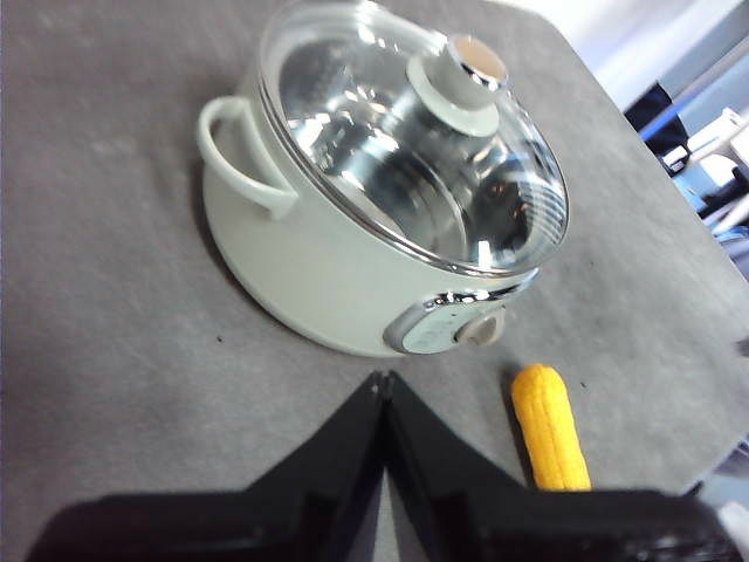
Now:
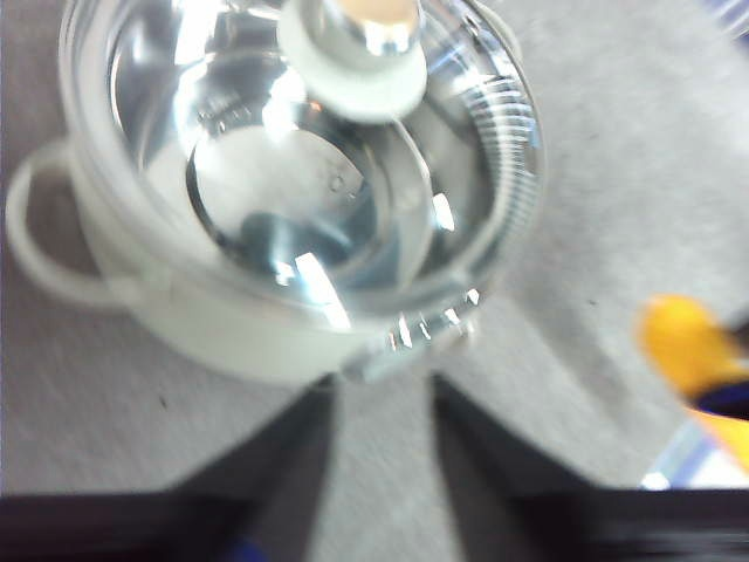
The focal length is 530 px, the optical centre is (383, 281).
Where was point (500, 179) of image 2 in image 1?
[532, 222]
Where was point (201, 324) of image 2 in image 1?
[296, 248]
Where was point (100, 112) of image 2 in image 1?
[276, 79]
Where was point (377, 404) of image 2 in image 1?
hidden
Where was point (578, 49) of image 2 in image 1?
[584, 200]
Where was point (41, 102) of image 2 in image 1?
[183, 106]
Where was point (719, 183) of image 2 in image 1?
[693, 329]
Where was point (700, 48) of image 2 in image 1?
[680, 229]
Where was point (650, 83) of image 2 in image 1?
[639, 240]
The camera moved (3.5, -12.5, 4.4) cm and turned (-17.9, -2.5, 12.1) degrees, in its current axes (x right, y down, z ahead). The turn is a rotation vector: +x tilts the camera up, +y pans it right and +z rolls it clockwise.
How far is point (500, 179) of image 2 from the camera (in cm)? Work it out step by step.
Match in image 1: (532, 222)
Lens distortion: small
Without the rotation = (532, 222) rotated by (17.9, 2.5, -12.1) degrees = (537, 4)
Disparity in y = 4 - 179 = -175 px
Pixels from centre = 4 - 281 = -277 px
Depth = (focal length * move down - pixels from centre * move ahead) / disparity = (530 * (-12.5) - (-277) * 4.4) / (-175) = (-6625 - (-1218.8)) / (-175) = -5406.2 / (-175) = 30.9 cm
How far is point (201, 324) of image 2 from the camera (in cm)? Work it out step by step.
Match in image 1: (296, 248)
Lens distortion: small
Without the rotation = (296, 248) rotated by (17.9, 2.5, -12.1) degrees = (291, 93)
Disparity in y = 93 - 324 = -231 px
Pixels from centre = 93 - 281 = -188 px
Depth = (focal length * move down - pixels from centre * move ahead) / disparity = (530 * (-12.5) - (-188) * 4.4) / (-231) = (-6625 - (-827.2)) / (-231) = -5797.8 / (-231) = 25.1 cm
